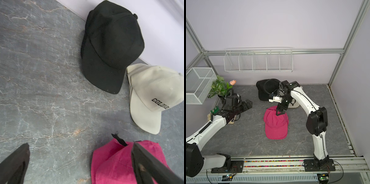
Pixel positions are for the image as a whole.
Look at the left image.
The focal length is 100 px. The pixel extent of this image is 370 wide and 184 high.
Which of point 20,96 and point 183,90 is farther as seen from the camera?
point 183,90

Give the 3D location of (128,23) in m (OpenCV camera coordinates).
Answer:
(0.090, -0.163, 0.274)

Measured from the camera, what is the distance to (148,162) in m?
0.079

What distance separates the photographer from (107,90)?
1.054ft

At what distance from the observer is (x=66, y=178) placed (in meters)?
0.223

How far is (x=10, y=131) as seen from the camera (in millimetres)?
183

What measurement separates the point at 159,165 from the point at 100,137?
237 mm

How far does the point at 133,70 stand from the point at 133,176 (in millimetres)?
338

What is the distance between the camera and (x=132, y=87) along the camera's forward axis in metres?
0.415

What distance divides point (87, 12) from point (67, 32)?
13.4 cm

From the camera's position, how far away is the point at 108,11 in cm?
25.9

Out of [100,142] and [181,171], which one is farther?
[181,171]

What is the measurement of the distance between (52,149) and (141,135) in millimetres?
321

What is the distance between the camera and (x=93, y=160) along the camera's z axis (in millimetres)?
253

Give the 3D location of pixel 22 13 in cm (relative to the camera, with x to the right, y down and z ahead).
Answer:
(-18.5, -19.7, 25.0)

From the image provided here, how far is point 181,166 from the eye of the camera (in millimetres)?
505

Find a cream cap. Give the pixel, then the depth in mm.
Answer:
(152, 95), 388 mm

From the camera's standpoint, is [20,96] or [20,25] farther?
[20,25]
